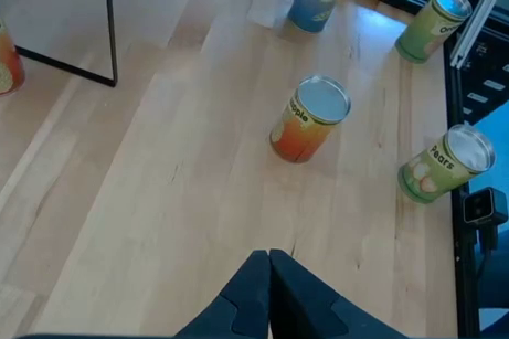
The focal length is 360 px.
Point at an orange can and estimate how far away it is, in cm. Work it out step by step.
Location: (318, 108)
Edge pixels: (277, 153), (337, 83)
Span in the image = sqrt((337 - 277)**2 + (153 - 83)**2) = 92 px
Actual span ~ 11.4 cm
Distance from the camera = focal length * actual span / span in the image = 360 * 11.4 / 92 = 44.6 cm
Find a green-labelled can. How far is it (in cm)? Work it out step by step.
Location: (460, 156)
Edge pixels: (434, 145), (457, 186)
Span in the image = sqrt((457 - 434)**2 + (186 - 145)**2) = 47 px
Actual span ~ 6.1 cm
Distance from the camera = focal length * actual span / span in the image = 360 * 6.1 / 47 = 46.7 cm
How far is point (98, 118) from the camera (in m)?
0.45
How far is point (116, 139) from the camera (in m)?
0.44
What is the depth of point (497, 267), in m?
0.48
